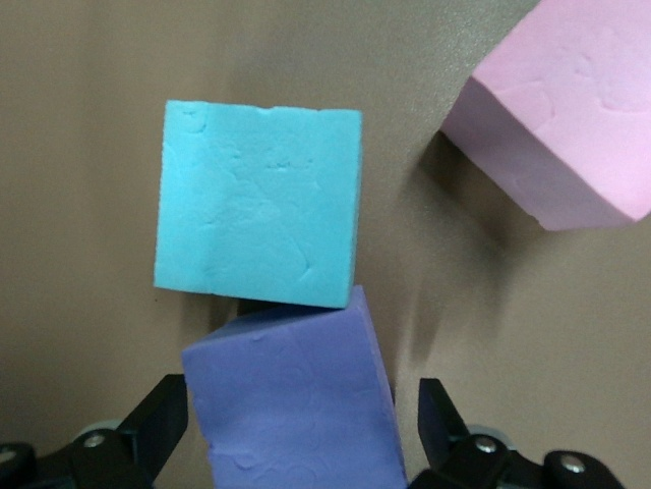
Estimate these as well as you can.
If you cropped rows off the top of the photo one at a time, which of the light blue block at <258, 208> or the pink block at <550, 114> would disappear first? the pink block
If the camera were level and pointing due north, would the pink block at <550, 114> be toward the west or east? east
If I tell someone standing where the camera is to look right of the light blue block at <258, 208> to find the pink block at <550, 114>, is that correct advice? yes
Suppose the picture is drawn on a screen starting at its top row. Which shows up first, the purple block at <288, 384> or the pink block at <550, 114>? the pink block
